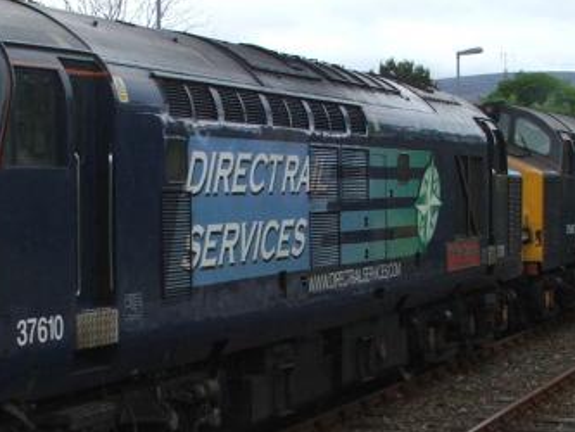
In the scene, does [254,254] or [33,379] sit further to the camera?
[254,254]

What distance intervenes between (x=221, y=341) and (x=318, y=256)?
1.70 m

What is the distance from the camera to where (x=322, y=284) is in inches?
422

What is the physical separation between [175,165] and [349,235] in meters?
3.17

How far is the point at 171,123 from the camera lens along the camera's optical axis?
8335mm

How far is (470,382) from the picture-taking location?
48.2 ft

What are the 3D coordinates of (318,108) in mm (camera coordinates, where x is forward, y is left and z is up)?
(10832, -253, 890)

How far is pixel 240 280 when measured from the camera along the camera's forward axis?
935 cm

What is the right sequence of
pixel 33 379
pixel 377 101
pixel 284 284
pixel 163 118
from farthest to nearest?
pixel 377 101, pixel 284 284, pixel 163 118, pixel 33 379

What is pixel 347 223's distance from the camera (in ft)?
36.7

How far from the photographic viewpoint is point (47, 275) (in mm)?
7009

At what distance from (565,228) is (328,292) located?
34.6ft

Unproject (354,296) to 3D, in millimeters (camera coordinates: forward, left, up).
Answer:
(11449, -588, -706)

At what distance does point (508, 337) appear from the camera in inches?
724

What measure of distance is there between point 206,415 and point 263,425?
290cm

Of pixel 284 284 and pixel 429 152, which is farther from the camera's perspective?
pixel 429 152

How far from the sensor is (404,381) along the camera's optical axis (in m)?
14.3

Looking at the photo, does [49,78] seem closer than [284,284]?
Yes

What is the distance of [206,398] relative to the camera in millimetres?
9149

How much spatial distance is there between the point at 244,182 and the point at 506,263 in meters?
7.54

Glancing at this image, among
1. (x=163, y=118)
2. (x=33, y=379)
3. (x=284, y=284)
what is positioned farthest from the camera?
(x=284, y=284)

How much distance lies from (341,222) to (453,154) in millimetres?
3594

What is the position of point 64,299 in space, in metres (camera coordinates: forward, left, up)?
(7.17, 1.24, -0.47)
